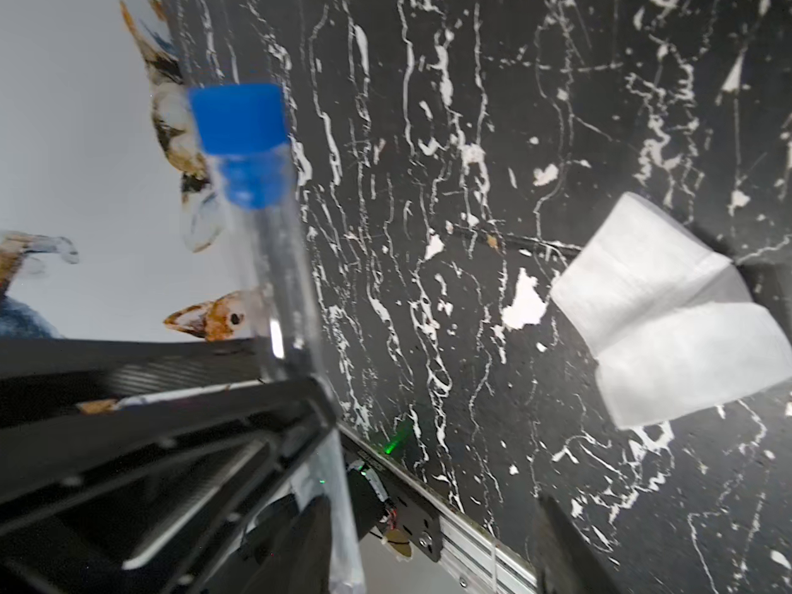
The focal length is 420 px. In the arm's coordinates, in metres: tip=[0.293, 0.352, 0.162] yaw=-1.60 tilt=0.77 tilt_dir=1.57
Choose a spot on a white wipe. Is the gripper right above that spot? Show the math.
White wipe: pixel (671, 311)
Going straight down, the gripper lands at: (664, 282)
Offset right in the picture ≈ 0.005 m
Offset up in the picture ≈ -0.011 m
Picture right, in the arm's axes = (cos(yaw), sin(yaw)) = (cos(-1.60), sin(-1.60)) = (-0.029, -1.000)
Picture up, in the arm's axes = (-sin(yaw), cos(yaw)) = (1.000, -0.029)
Move = offset right × picture right + offset up × picture up = 0.005 × (-0.029, -1.000) + (-0.011) × (1.000, -0.029) = (-0.011, -0.005) m
Goal = tip + move = (0.293, 0.352) + (-0.011, -0.005) = (0.282, 0.347) m
Distance to move = √((-0.011)² + (-0.005)²) = 0.012 m
Lined up (within 0.02 m)? 0.012 < 0.02, so yes
